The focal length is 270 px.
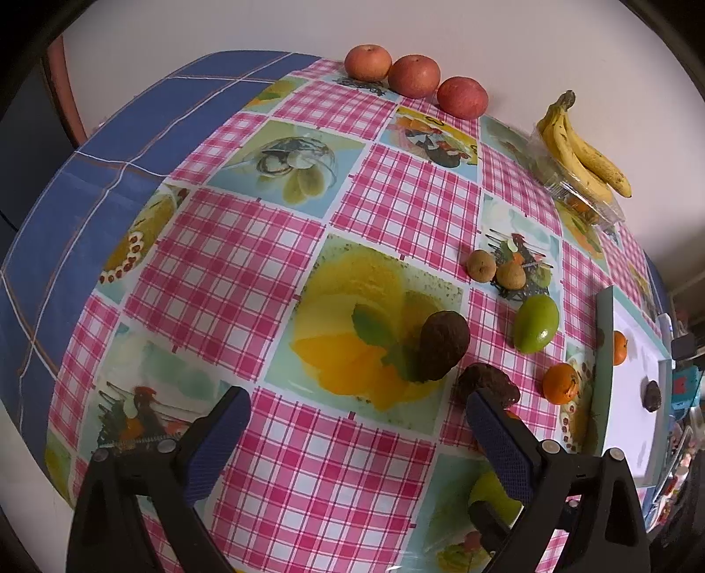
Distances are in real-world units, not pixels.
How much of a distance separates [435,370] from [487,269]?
95mm

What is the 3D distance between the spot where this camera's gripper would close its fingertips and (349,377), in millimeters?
36

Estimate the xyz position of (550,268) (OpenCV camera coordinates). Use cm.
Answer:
(20.9, -4.5, 23.6)

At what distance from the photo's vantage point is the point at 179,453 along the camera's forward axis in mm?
60

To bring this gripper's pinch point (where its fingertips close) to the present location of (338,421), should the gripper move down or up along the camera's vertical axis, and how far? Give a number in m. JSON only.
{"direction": "down", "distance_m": 0.032}

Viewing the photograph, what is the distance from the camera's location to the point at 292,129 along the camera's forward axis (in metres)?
0.232

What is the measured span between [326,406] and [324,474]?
4.4cm

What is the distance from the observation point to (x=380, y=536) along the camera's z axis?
0.422 ft

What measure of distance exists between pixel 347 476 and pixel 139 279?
20.3 cm

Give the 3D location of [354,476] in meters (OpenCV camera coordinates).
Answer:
(-0.002, 0.102, 0.144)

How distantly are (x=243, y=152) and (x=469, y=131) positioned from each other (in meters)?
0.306

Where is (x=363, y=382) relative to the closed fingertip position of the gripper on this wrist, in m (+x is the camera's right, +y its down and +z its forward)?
(0.004, 0.010, 0.035)

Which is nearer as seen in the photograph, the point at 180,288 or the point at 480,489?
the point at 480,489

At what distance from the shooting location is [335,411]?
0.157 m

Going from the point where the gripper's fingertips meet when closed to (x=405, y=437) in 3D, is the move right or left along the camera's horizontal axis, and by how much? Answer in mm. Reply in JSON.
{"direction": "right", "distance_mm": 31}

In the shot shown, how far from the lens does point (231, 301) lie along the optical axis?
6.55 inches

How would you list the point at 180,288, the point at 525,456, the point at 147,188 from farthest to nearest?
the point at 147,188
the point at 180,288
the point at 525,456

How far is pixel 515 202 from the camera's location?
0.828ft

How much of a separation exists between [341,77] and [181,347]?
416mm

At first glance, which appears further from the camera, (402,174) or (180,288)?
(402,174)

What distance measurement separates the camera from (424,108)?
302 mm

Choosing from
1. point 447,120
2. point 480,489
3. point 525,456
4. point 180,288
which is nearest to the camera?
point 525,456

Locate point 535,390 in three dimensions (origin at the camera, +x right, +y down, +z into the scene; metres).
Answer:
(0.151, 0.068, 0.187)

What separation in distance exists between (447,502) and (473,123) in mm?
473

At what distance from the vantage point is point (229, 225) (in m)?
0.184

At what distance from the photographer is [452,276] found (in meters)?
0.206

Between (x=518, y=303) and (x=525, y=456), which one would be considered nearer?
(x=525, y=456)
